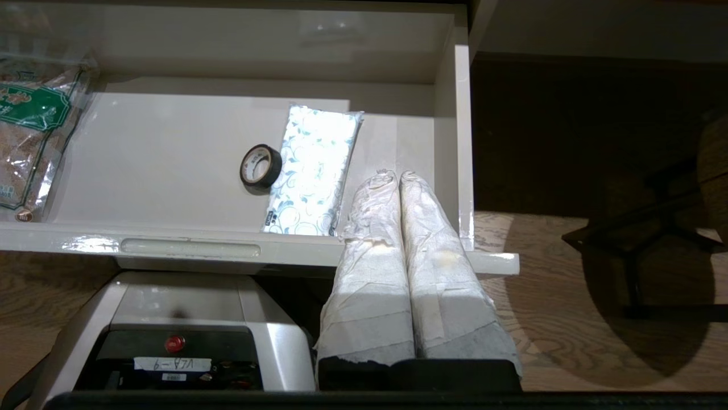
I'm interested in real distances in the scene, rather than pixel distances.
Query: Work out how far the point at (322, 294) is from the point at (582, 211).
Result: 67.2 cm
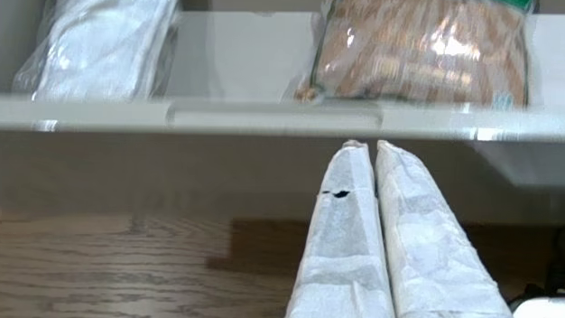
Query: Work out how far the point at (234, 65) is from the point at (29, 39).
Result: 18.3 cm
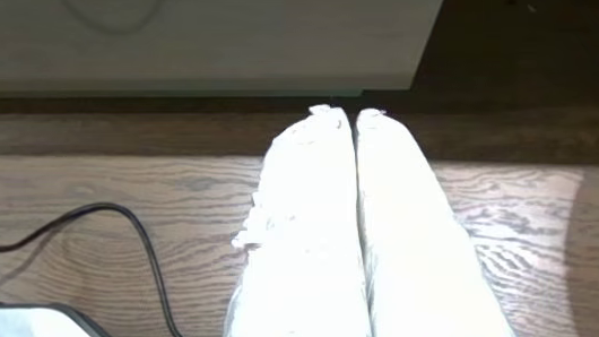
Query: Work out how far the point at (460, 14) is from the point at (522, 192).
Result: 25.2 cm
